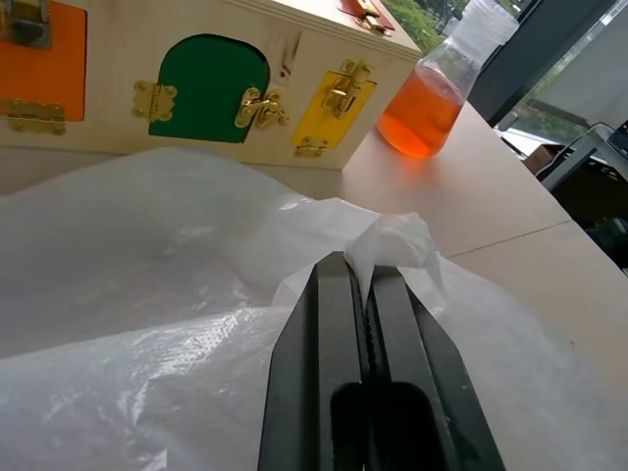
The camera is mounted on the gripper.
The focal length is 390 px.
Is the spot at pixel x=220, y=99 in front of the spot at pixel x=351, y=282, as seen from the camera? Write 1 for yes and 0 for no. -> 0
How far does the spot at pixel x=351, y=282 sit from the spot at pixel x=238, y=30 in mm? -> 147 millimetres
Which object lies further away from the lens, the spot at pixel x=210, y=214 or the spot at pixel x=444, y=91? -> The spot at pixel x=444, y=91
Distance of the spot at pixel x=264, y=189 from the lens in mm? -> 198 millimetres
